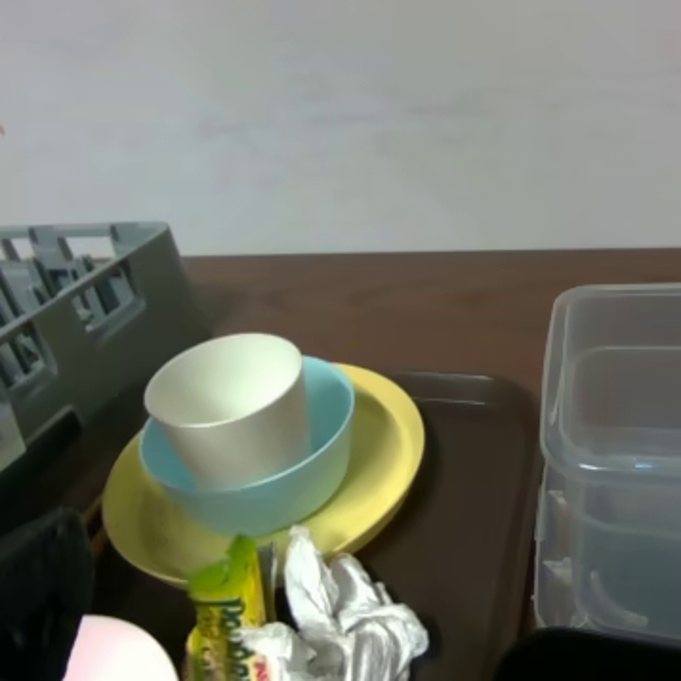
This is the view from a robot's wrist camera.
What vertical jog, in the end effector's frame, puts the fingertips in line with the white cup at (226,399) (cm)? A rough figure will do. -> In the gripper's own frame, the vertical correction needed to align with the white cup at (226,399) is 9cm down.
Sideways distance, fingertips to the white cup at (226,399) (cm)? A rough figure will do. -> For the white cup at (226,399): 9cm to the left.
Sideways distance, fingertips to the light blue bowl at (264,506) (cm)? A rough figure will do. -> For the light blue bowl at (264,506): 6cm to the left.
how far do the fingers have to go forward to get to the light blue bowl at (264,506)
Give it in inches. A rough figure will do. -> Still 7in.
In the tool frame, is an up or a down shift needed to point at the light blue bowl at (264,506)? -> In gripper coordinates, the vertical direction toward the light blue bowl at (264,506) is down.
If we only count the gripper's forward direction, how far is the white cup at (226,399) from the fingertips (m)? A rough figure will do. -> 0.21m in the pointing direction.
